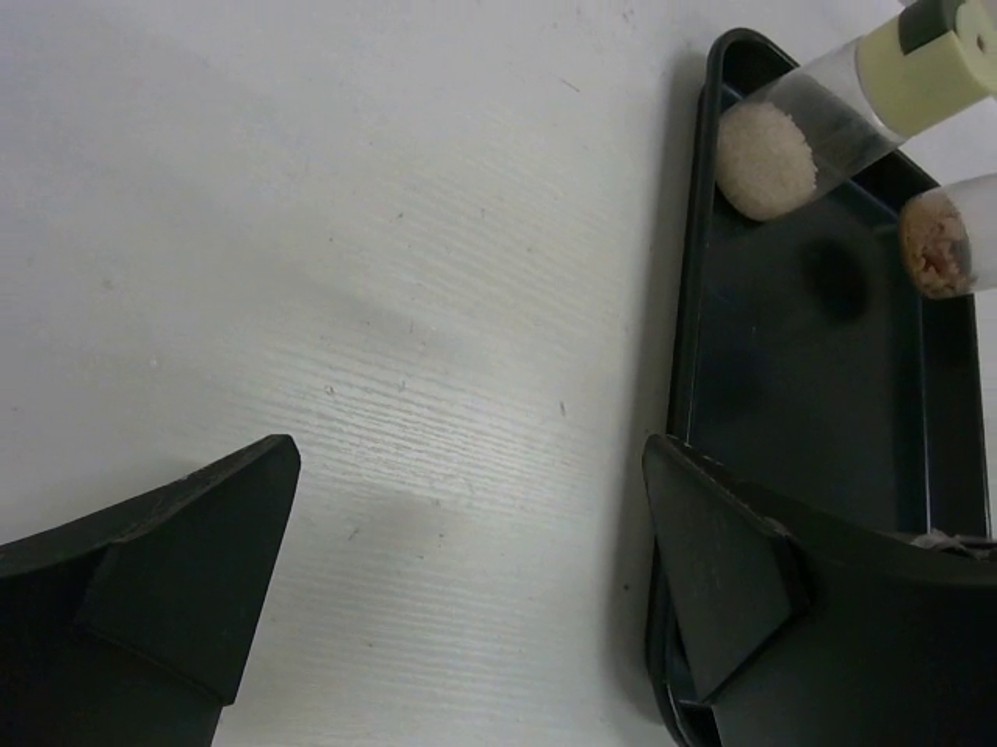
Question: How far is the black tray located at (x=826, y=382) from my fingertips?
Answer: Approx. 258 mm

